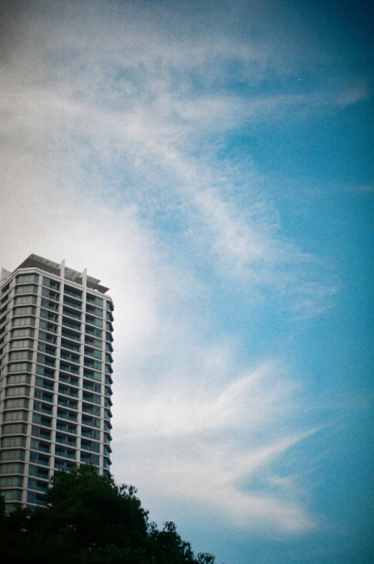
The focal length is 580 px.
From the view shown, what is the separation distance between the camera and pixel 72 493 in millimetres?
51875

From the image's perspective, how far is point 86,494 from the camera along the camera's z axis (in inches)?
2013

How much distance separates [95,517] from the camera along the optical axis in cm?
4975

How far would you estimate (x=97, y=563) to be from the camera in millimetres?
43438

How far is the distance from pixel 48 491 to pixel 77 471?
3433 millimetres

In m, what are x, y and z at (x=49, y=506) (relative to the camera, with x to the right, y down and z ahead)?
(-12.94, 21.06, 54.25)

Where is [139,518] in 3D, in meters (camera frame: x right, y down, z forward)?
(-4.55, 22.71, 55.50)

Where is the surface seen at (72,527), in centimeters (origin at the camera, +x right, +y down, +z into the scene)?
(-983, 2112, 4978)

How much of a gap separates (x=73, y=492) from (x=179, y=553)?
11.6 meters

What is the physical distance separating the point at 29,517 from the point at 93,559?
11.6 m

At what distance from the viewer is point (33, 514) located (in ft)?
171

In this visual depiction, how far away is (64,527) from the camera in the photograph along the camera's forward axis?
158 feet

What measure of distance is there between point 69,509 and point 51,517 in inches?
91.0

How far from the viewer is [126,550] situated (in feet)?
146

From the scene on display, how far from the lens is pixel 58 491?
54844 millimetres

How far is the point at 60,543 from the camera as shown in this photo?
4591cm

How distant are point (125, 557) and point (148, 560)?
12.4 ft
